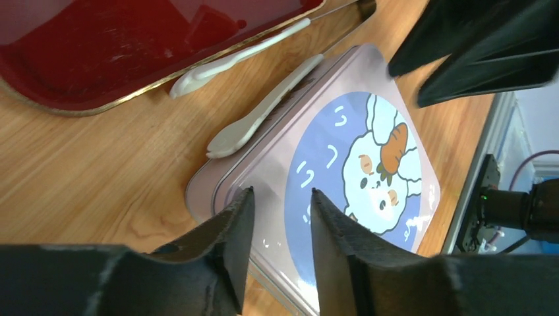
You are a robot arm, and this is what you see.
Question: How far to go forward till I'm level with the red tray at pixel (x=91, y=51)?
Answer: 6.8 cm.

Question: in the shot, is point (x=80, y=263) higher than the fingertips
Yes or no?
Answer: No.

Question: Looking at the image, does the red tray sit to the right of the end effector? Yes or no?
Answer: No.

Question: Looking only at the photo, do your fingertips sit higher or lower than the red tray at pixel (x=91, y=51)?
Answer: Lower.

